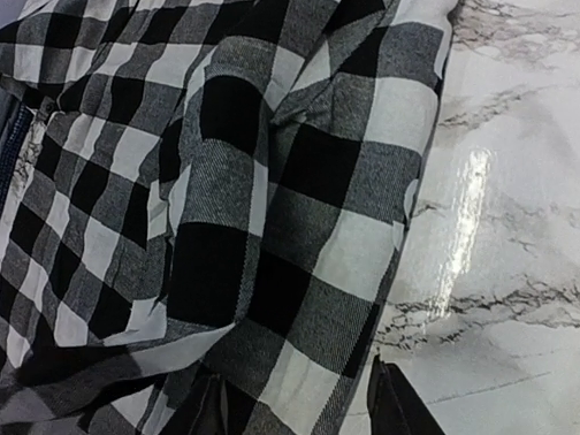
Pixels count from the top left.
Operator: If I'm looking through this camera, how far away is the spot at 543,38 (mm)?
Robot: It's about 174 mm away.
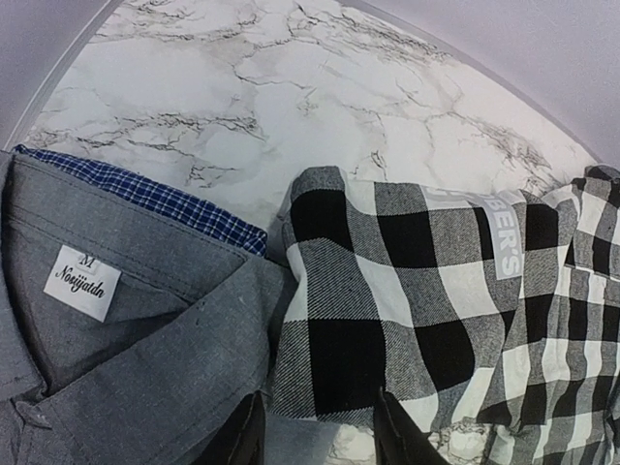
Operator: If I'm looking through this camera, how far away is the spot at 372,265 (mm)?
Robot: It's about 176 mm away.
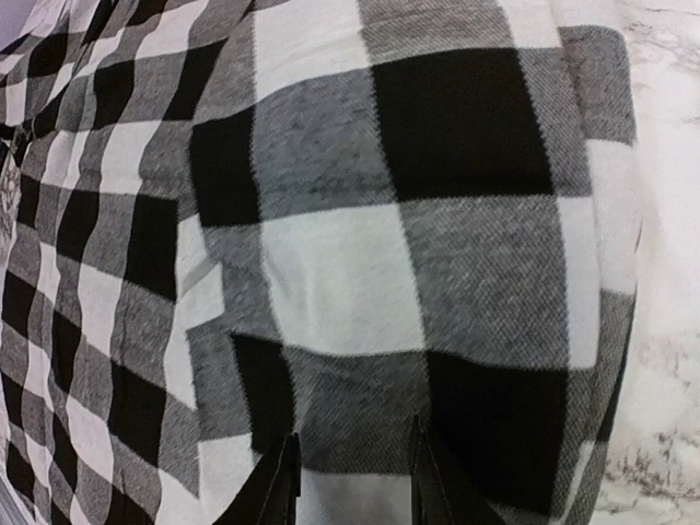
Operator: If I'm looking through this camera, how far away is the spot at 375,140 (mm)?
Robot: It's about 92 mm away.
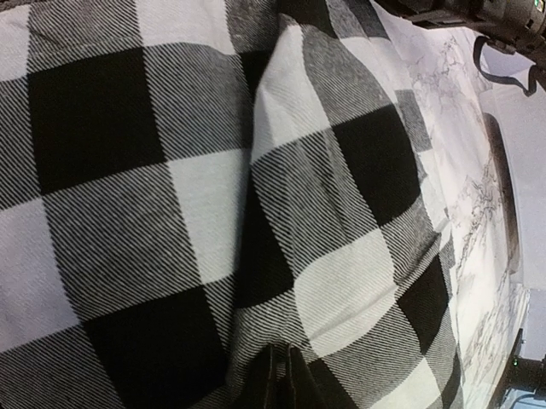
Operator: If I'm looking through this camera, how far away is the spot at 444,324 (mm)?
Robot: It's about 135 mm away.
